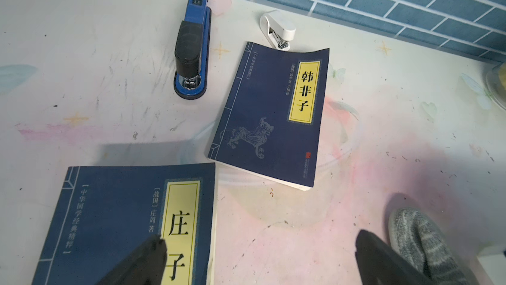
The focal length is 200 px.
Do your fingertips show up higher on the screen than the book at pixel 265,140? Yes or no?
no

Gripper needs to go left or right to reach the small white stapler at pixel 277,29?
right

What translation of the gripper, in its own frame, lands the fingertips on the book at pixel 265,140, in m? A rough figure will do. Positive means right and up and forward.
(0.01, -0.05, 0.16)

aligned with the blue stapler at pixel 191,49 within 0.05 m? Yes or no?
no

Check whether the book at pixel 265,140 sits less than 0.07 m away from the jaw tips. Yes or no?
no

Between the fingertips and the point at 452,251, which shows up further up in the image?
the fingertips

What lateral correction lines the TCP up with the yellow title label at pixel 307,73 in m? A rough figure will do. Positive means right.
0.07

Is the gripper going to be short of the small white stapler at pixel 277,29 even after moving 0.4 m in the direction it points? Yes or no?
no

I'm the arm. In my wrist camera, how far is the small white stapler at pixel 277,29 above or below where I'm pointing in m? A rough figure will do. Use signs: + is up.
0.07

